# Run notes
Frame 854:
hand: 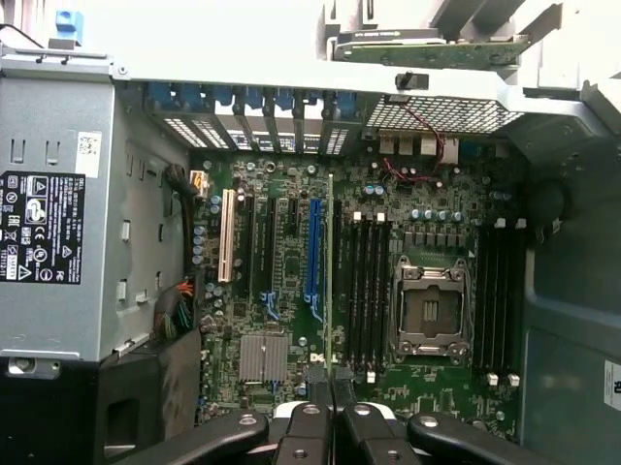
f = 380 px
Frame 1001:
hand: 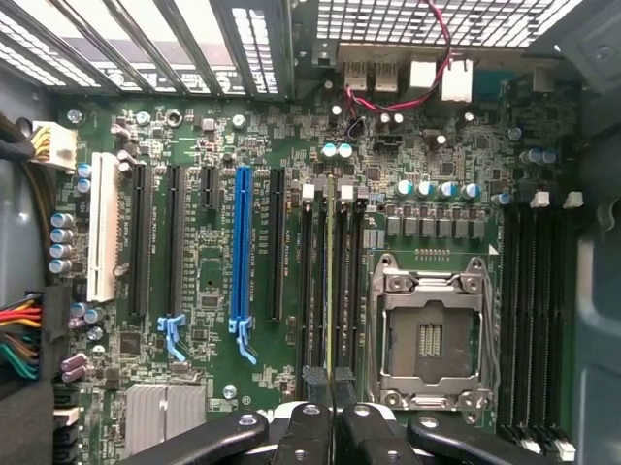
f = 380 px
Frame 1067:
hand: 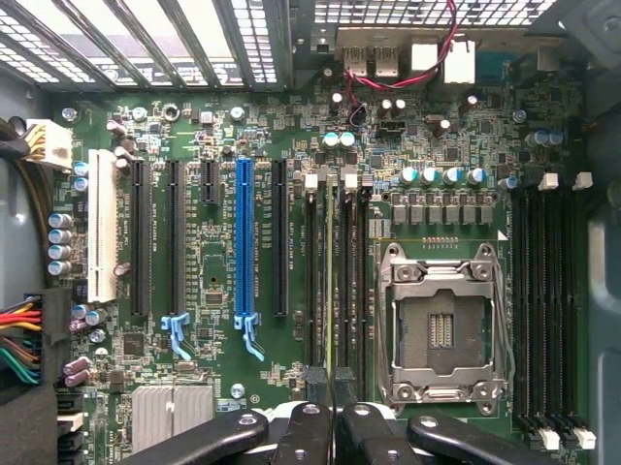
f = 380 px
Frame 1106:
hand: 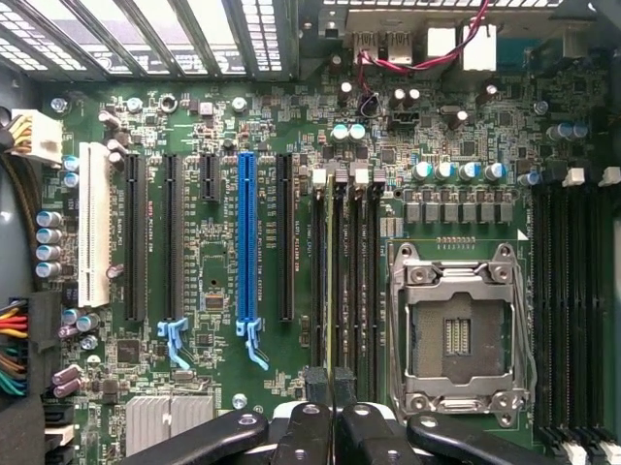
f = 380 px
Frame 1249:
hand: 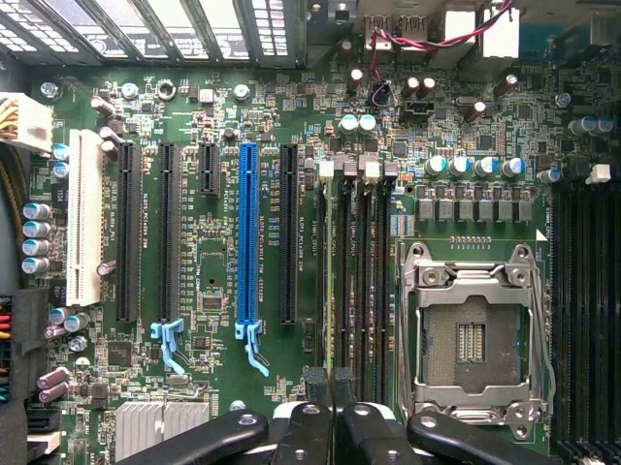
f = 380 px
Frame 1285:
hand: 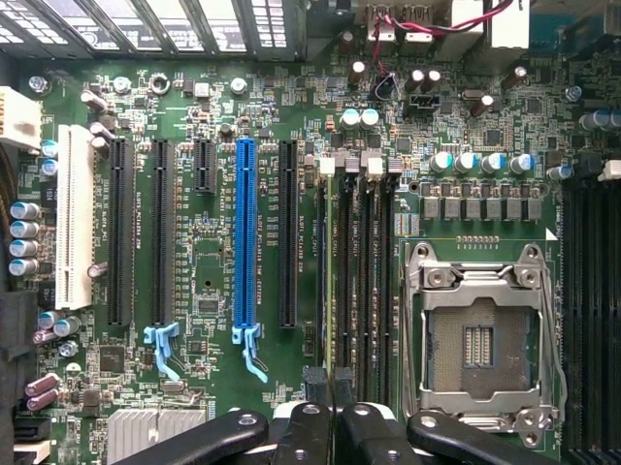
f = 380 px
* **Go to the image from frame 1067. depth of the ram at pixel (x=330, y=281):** 22.7 cm
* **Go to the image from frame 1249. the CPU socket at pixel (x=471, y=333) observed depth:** 20.0 cm
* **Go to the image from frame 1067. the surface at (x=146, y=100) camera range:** 23.0 cm
